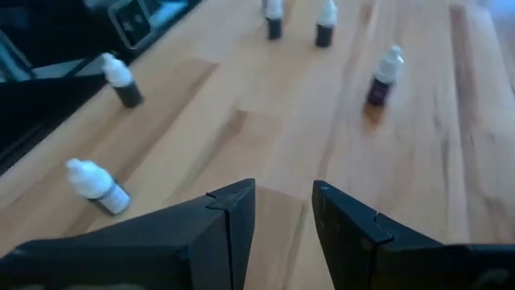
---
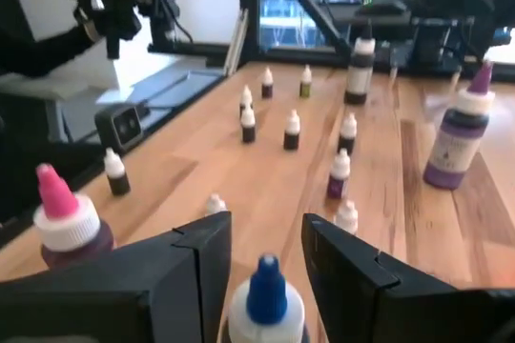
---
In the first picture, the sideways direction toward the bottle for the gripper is left.
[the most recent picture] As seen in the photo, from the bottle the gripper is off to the right.
